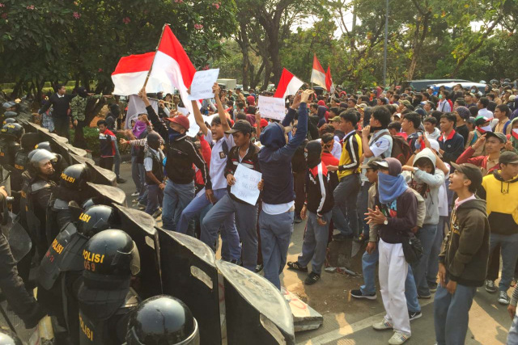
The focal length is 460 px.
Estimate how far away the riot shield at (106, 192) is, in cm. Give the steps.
Endpoints: (87, 186), (126, 195)
Actual size ≈ 35.0 cm
Size in pixels = √((126 - 87)² + (195 - 186)²) = 40 px
Depth = focal length · actual size / size in pixels = 460 · 35.0 / 40 = 402.5 cm
